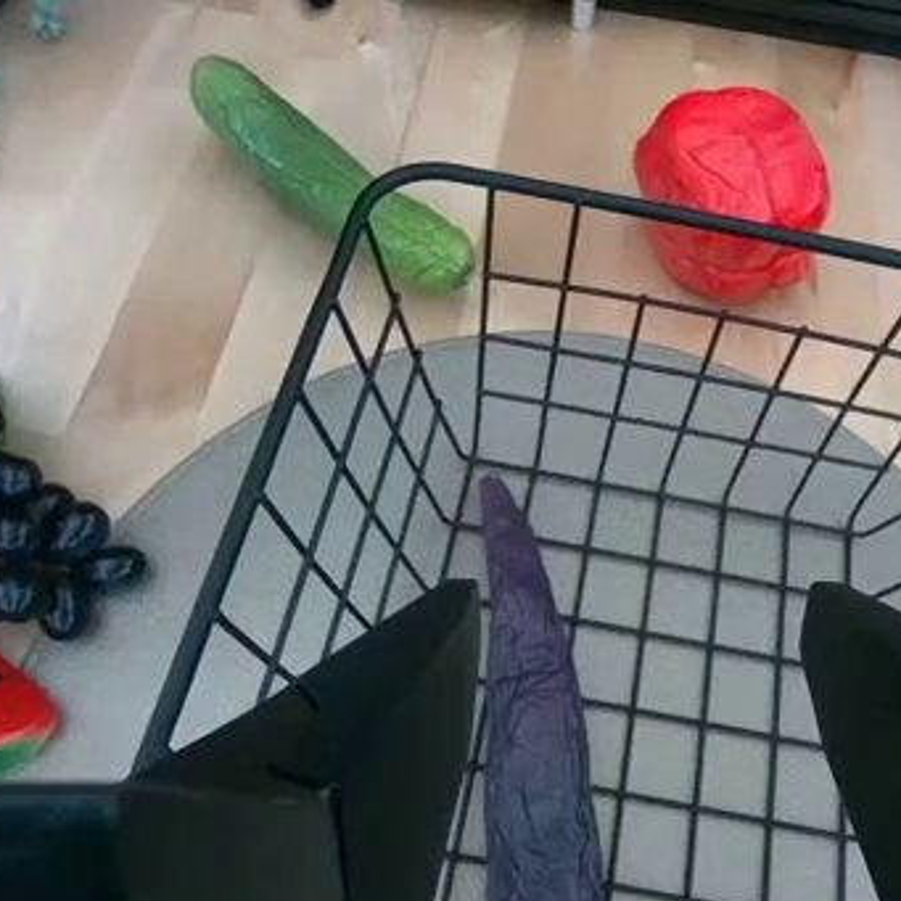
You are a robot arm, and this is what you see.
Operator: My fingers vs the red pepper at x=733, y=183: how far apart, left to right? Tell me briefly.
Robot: Maybe 59 mm to the right.
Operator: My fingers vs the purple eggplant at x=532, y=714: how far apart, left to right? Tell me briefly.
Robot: Maybe 19 mm to the left.
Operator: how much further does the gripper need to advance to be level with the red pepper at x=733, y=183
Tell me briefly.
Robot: I'd say 273 mm.
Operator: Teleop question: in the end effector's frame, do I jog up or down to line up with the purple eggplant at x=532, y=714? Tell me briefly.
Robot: Move down.
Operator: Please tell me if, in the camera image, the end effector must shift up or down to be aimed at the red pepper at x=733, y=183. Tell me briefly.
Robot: Up in the wrist-cam view.
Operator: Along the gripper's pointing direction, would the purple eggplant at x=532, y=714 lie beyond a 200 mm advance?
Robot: No
